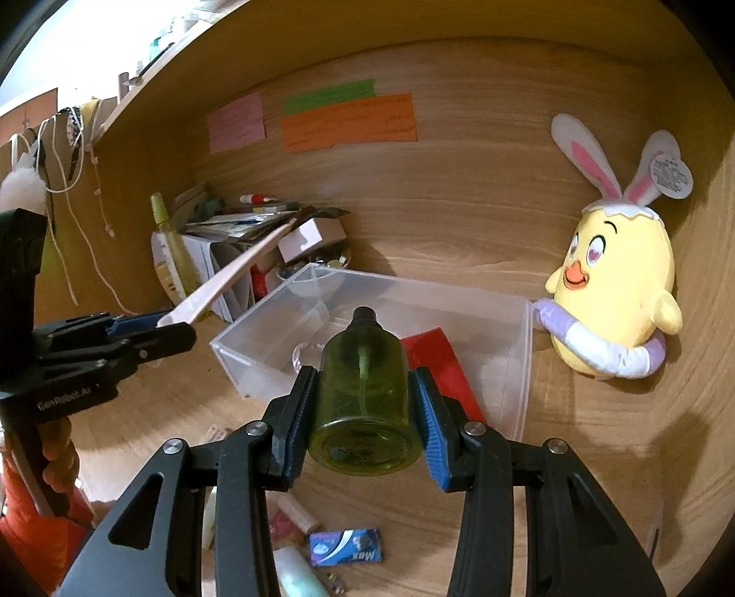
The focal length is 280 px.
Query: For the blue packet to reach the tube, which vertical direction in the image does it need to move?
[A] up [B] down
Result: A
Query: Which direction, right or left, would a robot push the tube to get it to the blue packet?
[A] left [B] right
Result: B
Query: Is a gripper opening of 0.67 in wide enough to fit around the green pump bottle?
[A] No [B] Yes
Result: A
Query: Along the camera's depth axis, is the green pump bottle closer or farther than the tube?
[A] closer [B] farther
Result: A
Query: Is the tube on the right-hand or left-hand side of the green pump bottle in this picture?
[A] left [B] right
Result: A
